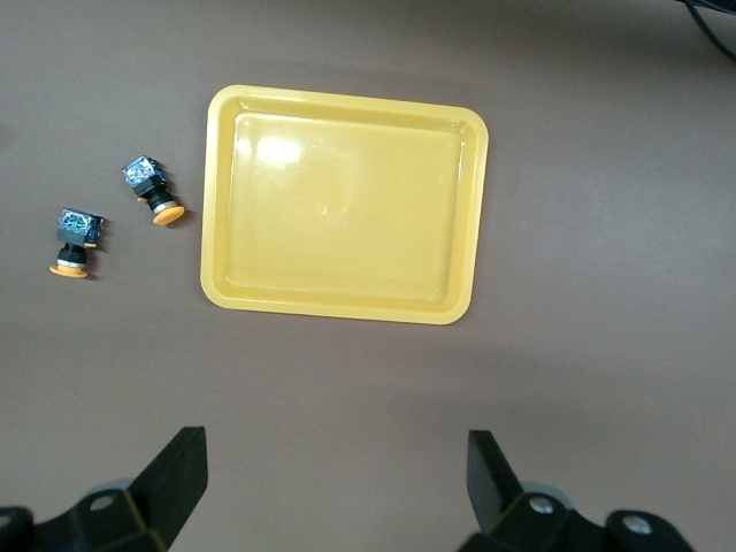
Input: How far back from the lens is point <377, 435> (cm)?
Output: 59.6
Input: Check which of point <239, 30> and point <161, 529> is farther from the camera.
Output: point <239, 30>
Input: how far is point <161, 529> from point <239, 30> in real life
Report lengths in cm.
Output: 56.2
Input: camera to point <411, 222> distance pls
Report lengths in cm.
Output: 56.6
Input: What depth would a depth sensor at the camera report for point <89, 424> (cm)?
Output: 57.8
